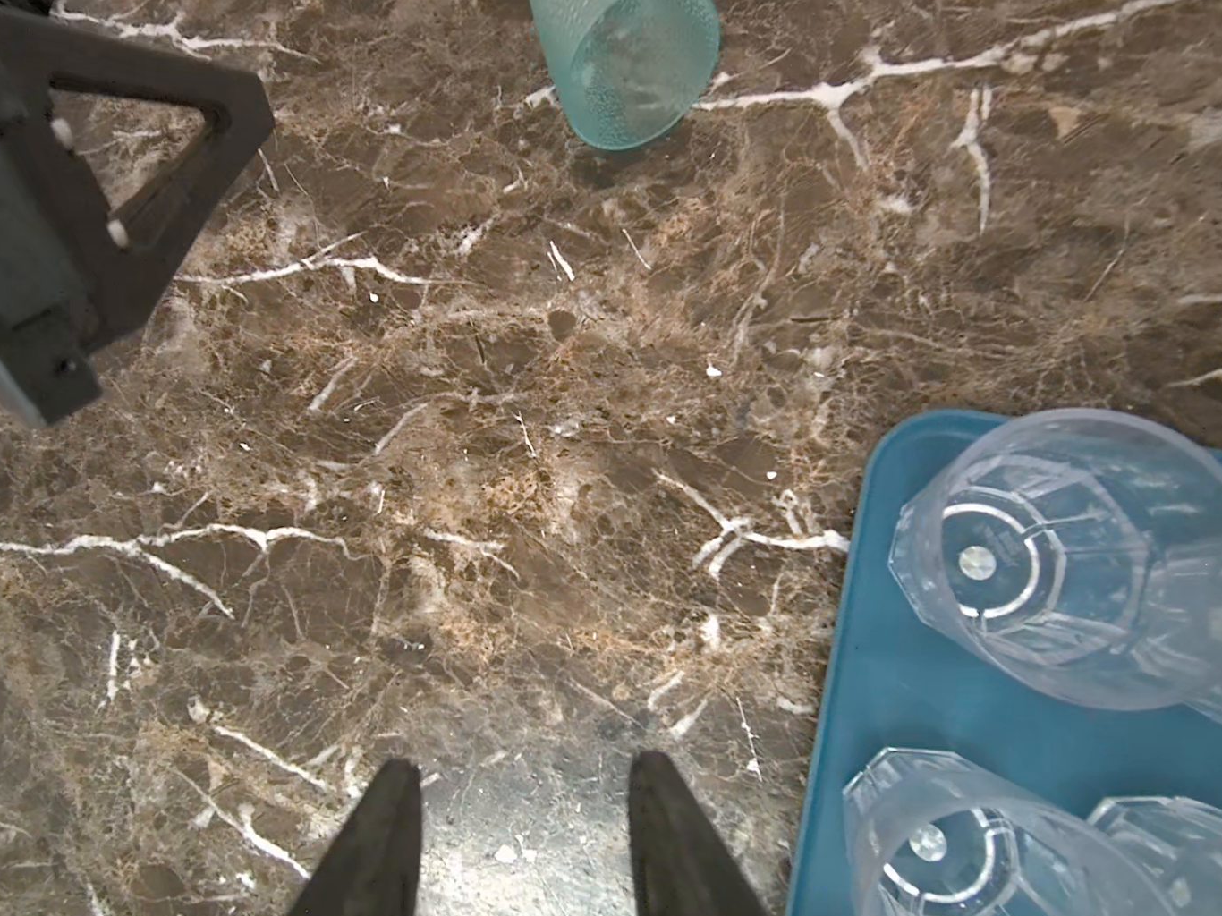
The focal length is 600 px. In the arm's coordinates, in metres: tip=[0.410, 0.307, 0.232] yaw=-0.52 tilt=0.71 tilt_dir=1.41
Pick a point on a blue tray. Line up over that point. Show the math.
Blue tray: at (912, 693)
Spot straight below the gripper: (650, 642)
Gap right in the image: about 0.112 m
Gap up in the image: about -0.015 m
Image right, in the arm's axes = (cos(yaw), sin(yaw)) = (cos(-0.52), sin(-0.52)) = (0.868, -0.497)
Image up, in the arm's axes = (-sin(yaw), cos(yaw)) = (0.497, 0.868)
Move = gap right * image right + gap up * image up = 0.112 * (0.868, -0.497) + (-0.015) * (0.497, 0.868) = (0.090, -0.069) m
Target = tip + move = (0.410, 0.307) + (0.090, -0.069) = (0.500, 0.238) m
Length of the move = sqrt(0.090^2 + (-0.069)^2) = 0.113 m
Lined up before moving (within 0.02 m)? 0.113 >= 0.02, so no
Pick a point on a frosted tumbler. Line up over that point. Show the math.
Frosted tumbler: at (1078, 552)
Spot straight below the gripper: (650, 642)
Gap right in the image: about 0.172 m
Gap up in the image: about 0.041 m
Image right, in the arm's axes = (cos(yaw), sin(yaw)) = (cos(-0.52), sin(-0.52)) = (0.868, -0.497)
Image up, in the arm's axes = (-sin(yaw), cos(yaw)) = (0.497, 0.868)
Move = gap right * image right + gap up * image up = 0.172 * (0.868, -0.497) + 0.041 * (0.497, 0.868) = (0.170, -0.050) m
Target = tip + move = (0.410, 0.307) + (0.170, -0.050) = (0.580, 0.257) m
Length of the move = sqrt(0.170^2 + (-0.050)^2) = 0.177 m
Lined up before moving (within 0.02 m)? 0.177 >= 0.02, so no
